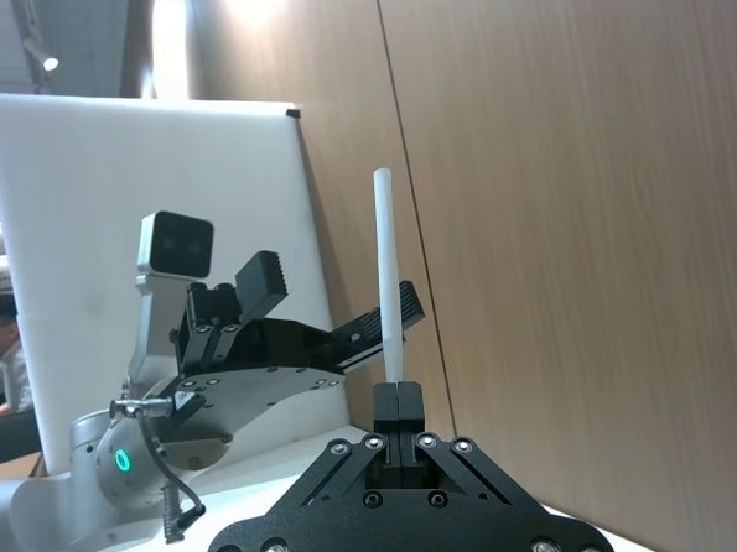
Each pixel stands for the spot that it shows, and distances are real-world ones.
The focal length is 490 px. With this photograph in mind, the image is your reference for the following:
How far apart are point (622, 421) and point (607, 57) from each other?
1.131 ft

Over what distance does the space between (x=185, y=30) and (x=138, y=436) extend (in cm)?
172.3

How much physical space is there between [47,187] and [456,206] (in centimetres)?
62.9

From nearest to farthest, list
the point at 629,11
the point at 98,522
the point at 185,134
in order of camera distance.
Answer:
the point at 98,522, the point at 629,11, the point at 185,134

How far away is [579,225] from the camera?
0.48m

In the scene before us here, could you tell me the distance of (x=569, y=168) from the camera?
484 mm

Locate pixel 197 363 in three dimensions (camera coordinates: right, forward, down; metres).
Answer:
(-0.070, 0.198, 0.036)

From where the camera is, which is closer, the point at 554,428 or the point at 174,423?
the point at 174,423

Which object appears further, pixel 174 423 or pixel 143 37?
pixel 143 37

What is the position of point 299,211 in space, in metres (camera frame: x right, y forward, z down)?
(-0.139, 0.980, -0.131)

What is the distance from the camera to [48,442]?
2.397ft

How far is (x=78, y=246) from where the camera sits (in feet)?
2.53

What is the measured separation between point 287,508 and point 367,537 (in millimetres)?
36

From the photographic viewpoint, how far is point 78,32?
316.2cm

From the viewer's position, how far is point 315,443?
3.032ft

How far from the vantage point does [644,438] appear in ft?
1.52

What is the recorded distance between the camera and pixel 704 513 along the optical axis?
426 millimetres

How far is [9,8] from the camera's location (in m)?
2.95

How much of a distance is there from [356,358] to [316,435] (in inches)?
30.87

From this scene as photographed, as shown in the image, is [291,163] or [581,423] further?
[291,163]

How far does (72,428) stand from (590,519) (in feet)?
1.71

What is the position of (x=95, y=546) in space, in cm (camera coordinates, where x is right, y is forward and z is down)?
(-17.7, 31.0, 17.6)

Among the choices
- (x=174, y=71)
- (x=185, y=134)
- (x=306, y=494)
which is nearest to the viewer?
(x=306, y=494)
